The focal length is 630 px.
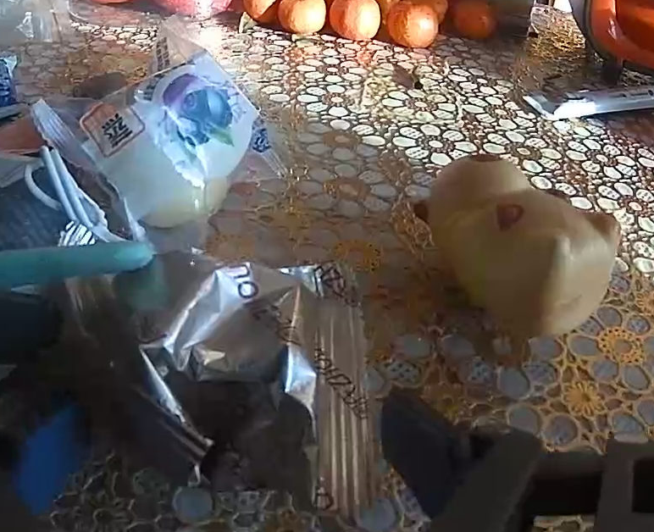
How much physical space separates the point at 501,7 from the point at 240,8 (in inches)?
8.04

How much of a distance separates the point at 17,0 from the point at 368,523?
424mm

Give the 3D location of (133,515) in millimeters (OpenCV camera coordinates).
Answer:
(-49, 66, 152)

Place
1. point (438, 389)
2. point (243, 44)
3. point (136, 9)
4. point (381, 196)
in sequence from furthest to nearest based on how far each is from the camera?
1. point (136, 9)
2. point (243, 44)
3. point (381, 196)
4. point (438, 389)

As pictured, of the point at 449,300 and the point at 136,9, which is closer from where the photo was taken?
the point at 449,300

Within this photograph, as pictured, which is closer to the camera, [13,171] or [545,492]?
[545,492]

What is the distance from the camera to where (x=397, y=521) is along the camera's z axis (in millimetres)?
159

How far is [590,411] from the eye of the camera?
0.192m

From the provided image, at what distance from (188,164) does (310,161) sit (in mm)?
94

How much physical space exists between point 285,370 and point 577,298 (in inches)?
3.96

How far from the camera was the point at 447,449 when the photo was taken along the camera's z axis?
101 mm

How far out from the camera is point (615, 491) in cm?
7.5

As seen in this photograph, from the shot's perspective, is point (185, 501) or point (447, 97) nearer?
point (185, 501)

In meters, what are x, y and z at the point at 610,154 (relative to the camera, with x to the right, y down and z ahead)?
(0.163, -0.061, 0.331)

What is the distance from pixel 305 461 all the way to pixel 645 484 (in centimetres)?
7.6

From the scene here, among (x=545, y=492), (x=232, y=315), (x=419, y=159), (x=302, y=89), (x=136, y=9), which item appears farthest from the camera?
(x=136, y=9)

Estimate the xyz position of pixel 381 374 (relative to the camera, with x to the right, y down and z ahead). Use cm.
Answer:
(1.8, 3.4, 20.0)

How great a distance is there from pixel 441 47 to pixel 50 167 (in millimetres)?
330

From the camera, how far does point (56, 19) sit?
415mm

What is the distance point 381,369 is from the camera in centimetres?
20.1

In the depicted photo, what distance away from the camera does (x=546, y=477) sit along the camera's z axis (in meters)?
0.084

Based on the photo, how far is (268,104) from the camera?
341 mm

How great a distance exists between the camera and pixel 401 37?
0.421 m
